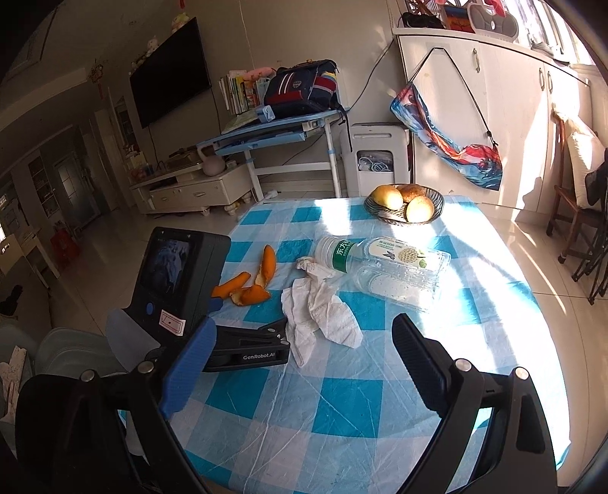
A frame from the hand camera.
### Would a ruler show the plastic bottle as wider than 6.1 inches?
No.

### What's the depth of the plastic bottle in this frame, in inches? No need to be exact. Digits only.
9

